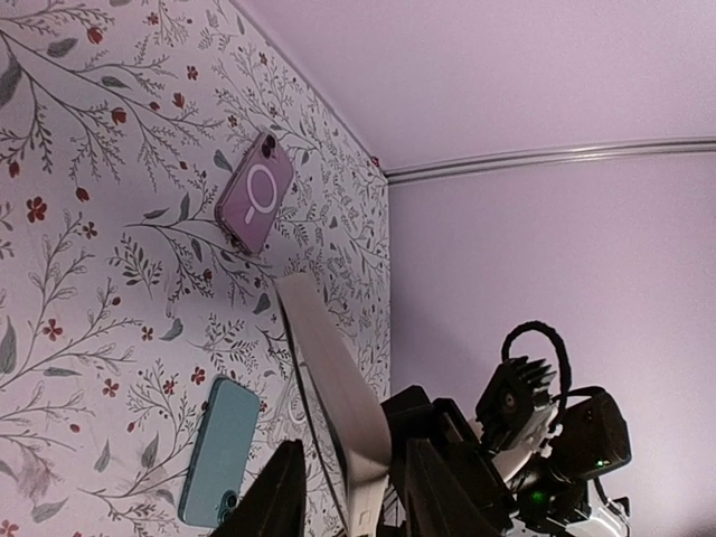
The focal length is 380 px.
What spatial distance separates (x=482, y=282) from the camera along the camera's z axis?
0.803m

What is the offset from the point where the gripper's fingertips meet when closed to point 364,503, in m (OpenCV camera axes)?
(0.003, 0.020, 0.004)

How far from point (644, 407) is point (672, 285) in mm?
267

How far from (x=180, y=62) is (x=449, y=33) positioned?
0.375 m

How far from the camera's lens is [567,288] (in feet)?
2.380

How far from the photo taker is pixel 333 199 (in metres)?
0.610

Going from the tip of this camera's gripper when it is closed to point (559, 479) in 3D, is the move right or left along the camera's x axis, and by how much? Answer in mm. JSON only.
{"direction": "right", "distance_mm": 161}

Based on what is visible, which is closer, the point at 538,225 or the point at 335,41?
the point at 335,41

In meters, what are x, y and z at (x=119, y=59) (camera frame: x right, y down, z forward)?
(-0.195, -0.169, 0.244)

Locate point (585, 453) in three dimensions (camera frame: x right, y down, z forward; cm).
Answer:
(16.7, 13.8, 21.8)

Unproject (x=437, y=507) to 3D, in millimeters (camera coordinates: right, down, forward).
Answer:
(16, 47, 62)

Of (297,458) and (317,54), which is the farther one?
(317,54)

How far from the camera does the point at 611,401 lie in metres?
0.225

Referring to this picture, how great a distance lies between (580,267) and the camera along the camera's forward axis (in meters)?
0.722

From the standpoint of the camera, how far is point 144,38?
26.6 centimetres

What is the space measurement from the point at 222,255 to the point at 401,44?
1.319 ft

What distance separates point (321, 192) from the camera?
1.871 ft

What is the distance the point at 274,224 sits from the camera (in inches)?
17.78

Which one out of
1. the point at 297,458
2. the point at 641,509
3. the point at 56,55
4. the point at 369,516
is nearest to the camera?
the point at 297,458

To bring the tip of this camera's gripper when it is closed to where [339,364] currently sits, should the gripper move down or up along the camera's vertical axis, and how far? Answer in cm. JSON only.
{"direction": "up", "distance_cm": 2.5}

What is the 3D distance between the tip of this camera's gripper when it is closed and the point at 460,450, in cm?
15.4

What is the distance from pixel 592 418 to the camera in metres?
0.220

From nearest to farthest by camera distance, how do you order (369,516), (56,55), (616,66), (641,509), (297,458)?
(297,458), (369,516), (56,55), (616,66), (641,509)

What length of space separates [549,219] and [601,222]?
12.2 centimetres

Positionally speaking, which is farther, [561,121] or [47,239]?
[561,121]

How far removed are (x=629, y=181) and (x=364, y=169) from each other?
2.013 feet

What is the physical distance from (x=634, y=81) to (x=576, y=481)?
2.180ft
